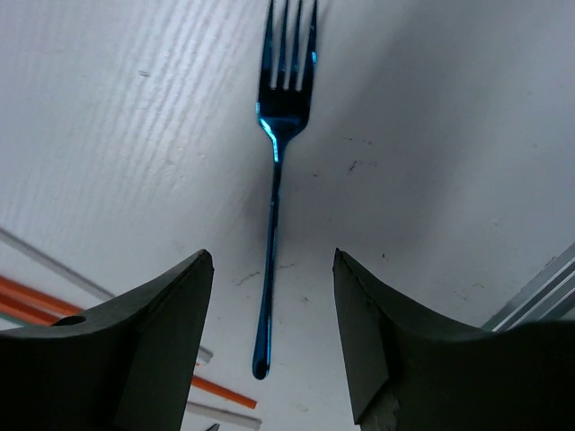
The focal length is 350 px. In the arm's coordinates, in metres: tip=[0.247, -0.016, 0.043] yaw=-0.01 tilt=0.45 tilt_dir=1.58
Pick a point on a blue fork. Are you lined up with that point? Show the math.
Blue fork: pixel (282, 109)
Spot straight below the gripper: (276, 223)
Error right in the picture ~ 0.003 m
Error up in the picture ~ 0.057 m
Picture right, in the arm's axes = (cos(yaw), sin(yaw)) = (cos(-0.01), sin(-0.01)) = (1.000, -0.010)
Picture up, in the arm's axes = (-sin(yaw), cos(yaw)) = (0.010, 1.000)
Move = error right * picture right + error up * picture up = 0.003 * (1.000, -0.010) + 0.057 * (0.010, 1.000) = (0.004, 0.057) m
Goal = tip + move = (0.247, -0.016) + (0.004, 0.057) = (0.251, 0.041) m
Distance to move = sqrt(0.004**2 + 0.057**2) = 0.057 m
Lined up (within 0.02 m)? 0.057 >= 0.02, so no
